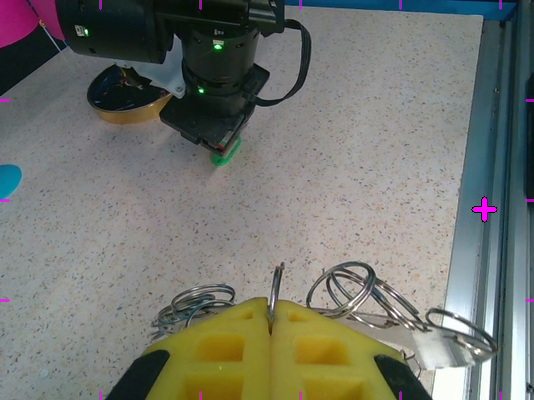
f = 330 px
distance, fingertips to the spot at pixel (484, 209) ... 29 cm.
